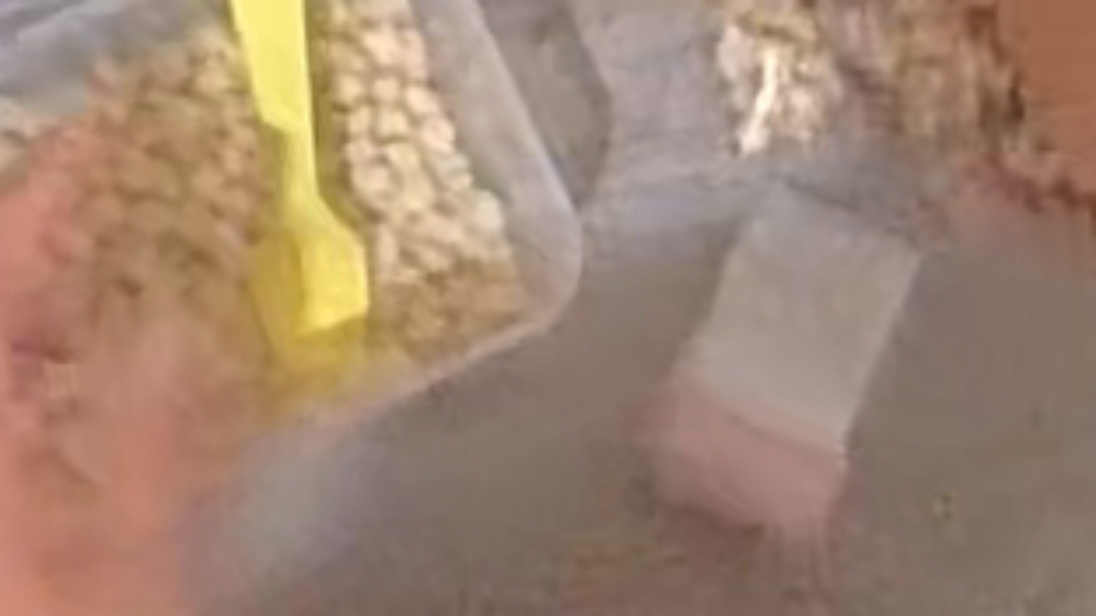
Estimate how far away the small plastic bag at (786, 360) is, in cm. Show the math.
Edge pixels: (835, 203), (726, 519)
True span ≈ 10.0 cm
Span in the image = sqrt((835 - 726)^2 + (519 - 203)^2) = 334 px
Focal length ≈ 2340 px
Depth = focal length * true span / span in the image = 2340 * 10.0 / 334 = 70.1 cm
